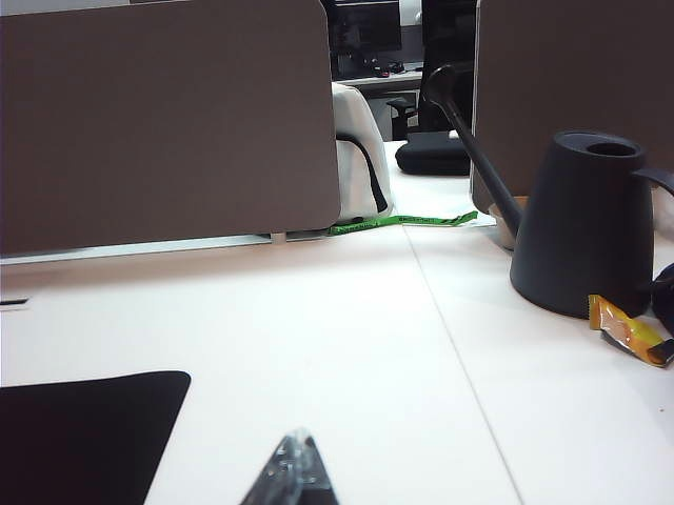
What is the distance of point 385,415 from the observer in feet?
1.287

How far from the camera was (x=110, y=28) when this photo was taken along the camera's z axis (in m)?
0.605

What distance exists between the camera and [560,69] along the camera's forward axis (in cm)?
63.3

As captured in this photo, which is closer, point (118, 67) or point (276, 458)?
point (276, 458)

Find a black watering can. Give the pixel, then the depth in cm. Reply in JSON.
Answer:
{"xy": [579, 222], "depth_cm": 47.8}

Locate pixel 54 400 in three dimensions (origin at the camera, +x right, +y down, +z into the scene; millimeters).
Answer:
(-261, 135, 435)

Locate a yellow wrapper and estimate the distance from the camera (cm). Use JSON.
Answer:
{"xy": [629, 330], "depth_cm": 44.9}

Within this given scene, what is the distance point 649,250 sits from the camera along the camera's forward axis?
48.2 centimetres

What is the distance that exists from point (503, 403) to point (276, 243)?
443 millimetres

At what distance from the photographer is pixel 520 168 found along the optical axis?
69.4cm

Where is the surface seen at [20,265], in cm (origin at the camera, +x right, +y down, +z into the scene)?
(-49.8, 2.3, 74.2)

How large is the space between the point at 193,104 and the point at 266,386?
407mm

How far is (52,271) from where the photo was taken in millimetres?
707

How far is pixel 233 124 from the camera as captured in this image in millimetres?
661

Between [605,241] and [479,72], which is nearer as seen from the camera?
[605,241]

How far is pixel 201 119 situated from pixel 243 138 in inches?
2.38

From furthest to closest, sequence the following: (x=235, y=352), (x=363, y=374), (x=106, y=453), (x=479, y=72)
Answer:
(x=479, y=72) → (x=235, y=352) → (x=363, y=374) → (x=106, y=453)

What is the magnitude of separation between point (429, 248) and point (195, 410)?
39.6 centimetres

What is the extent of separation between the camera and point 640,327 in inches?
17.92
